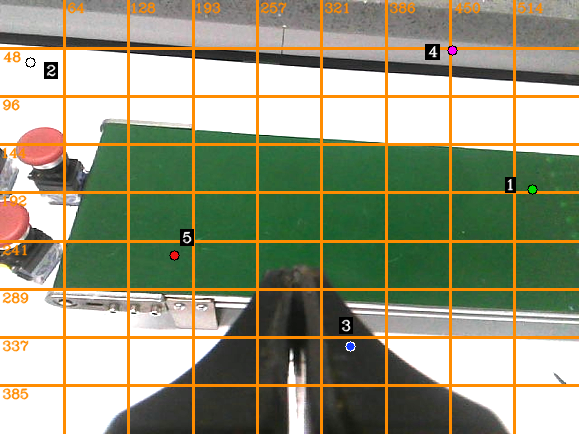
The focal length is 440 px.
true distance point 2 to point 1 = 0.53 meters.
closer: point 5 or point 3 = Point 3.
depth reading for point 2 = 0.50 meters.
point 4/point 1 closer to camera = Point 1.
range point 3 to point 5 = 0.27 meters.
